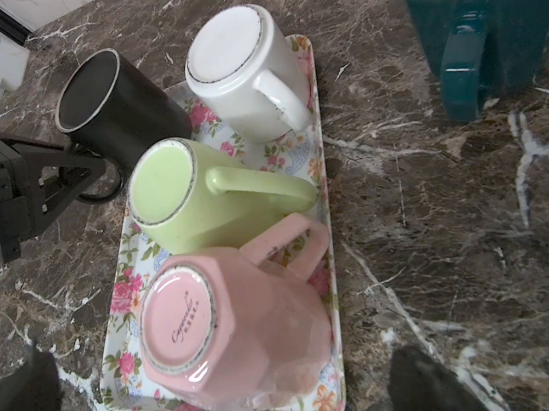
If a divider were set up midway between the white mug seen at (244, 71) and the black mug seen at (116, 114), which compartment would the white mug seen at (244, 71) end up in, from the camera's view: left or right?
Options: right | left
Answer:
right
Using column numbers that increase to the right, is the column of the white mug seen at (244, 71) the smaller number compared with the black mug seen at (116, 114)?
Options: no | yes
Answer:
no
